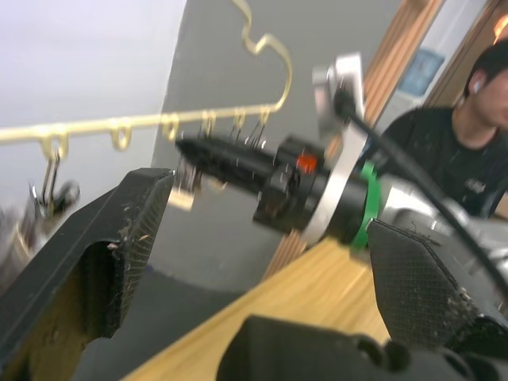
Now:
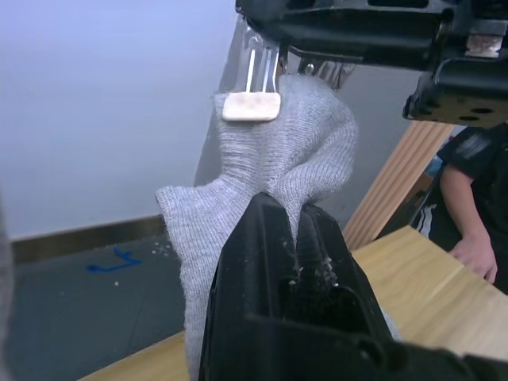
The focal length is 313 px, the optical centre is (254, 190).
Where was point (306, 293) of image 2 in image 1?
on the gripper
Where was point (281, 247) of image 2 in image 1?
on the gripper
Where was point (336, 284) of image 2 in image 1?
on the gripper
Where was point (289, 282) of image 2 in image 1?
on the gripper
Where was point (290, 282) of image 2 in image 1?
on the gripper
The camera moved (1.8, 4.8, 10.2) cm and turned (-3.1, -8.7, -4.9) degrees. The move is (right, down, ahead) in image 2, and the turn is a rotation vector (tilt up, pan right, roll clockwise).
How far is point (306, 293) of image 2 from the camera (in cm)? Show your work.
Same point in image 1: it moves with the camera, so can't triangulate
Estimated depth: about 6.7 cm
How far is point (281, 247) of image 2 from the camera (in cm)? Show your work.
Same point in image 1: it moves with the camera, so can't triangulate
Estimated depth: about 6.7 cm
